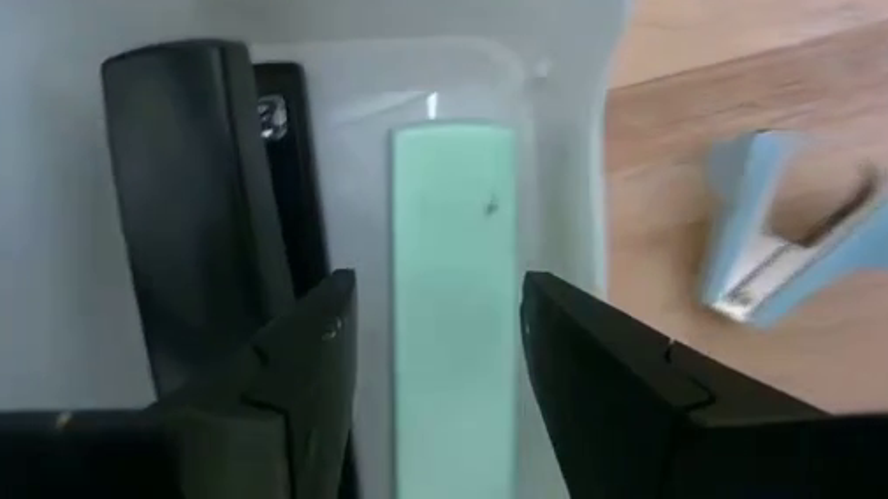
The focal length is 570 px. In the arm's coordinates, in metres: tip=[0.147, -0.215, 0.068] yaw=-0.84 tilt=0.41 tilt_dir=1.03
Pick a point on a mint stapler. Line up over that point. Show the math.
Mint stapler: pixel (452, 280)
Where the gripper would land: (439, 273)
Offset right in the picture ≈ 0.003 m
Offset up in the picture ≈ -0.001 m
Picture right, in the arm's axes = (cos(yaw), sin(yaw)) = (cos(-0.84), sin(-0.84)) = (0.667, -0.745)
Picture up, in the arm's axes = (-sin(yaw), cos(yaw)) = (0.745, 0.667)
Move = offset right * picture right + offset up * picture up = 0.003 * (0.667, -0.745) + (-0.001) * (0.745, 0.667) = (0.001, -0.003) m
Target = tip + move = (0.147, -0.215) + (0.001, -0.003) = (0.148, -0.218) m
Length of the move = sqrt(0.001^2 + (-0.003)^2) = 0.003 m
Lined up already (within 0.02 m)? 0.003 < 0.02, so yes
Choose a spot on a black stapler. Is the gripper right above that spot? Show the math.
Black stapler: pixel (190, 201)
Where the gripper would land: (439, 273)
Offset right in the picture ≈ -0.058 m
Offset up in the picture ≈ 0.017 m
Picture right, in the arm's axes = (cos(yaw), sin(yaw)) = (cos(-0.84), sin(-0.84)) = (0.667, -0.745)
Picture up, in the arm's axes = (-sin(yaw), cos(yaw)) = (0.745, 0.667)
Move = offset right * picture right + offset up * picture up = -0.058 * (0.667, -0.745) + 0.017 * (0.745, 0.667) = (-0.026, 0.055) m
Target = tip + move = (0.147, -0.215) + (-0.026, 0.055) = (0.121, -0.160) m
Length of the move = sqrt((-0.026)^2 + 0.055^2) = 0.061 m
Lined up (within 0.02 m)? 0.061 >= 0.02, so no
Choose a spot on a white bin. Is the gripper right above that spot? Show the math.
White bin: pixel (29, 218)
Where the gripper would land: (439, 273)
Offset right in the picture ≈ -0.097 m
Offset up in the picture ≈ 0.013 m
Picture right, in the arm's axes = (cos(yaw), sin(yaw)) = (cos(-0.84), sin(-0.84)) = (0.667, -0.745)
Picture up, in the arm's axes = (-sin(yaw), cos(yaw)) = (0.745, 0.667)
Move = offset right * picture right + offset up * picture up = -0.097 * (0.667, -0.745) + 0.013 * (0.745, 0.667) = (-0.055, 0.081) m
Target = tip + move = (0.147, -0.215) + (-0.055, 0.081) = (0.092, -0.134) m
Length of the move = sqrt((-0.055)^2 + 0.081^2) = 0.098 m
Lined up (within 0.02 m)? 0.098 >= 0.02, so no
